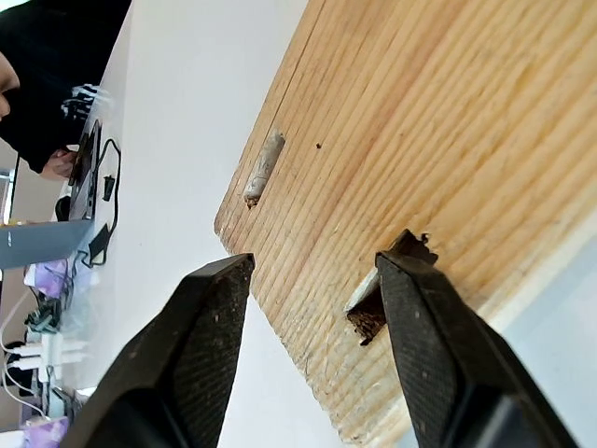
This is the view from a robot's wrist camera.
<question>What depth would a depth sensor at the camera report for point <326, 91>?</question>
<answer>The distance between the camera and point <326, 91> comes out to 13.6 centimetres.</answer>
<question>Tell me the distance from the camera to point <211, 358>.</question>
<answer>Relative to the camera, point <211, 358> sits at a depth of 6.6 centimetres.</answer>
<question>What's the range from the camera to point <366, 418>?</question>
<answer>Measured from the camera, point <366, 418> is 10.0 centimetres away.</answer>
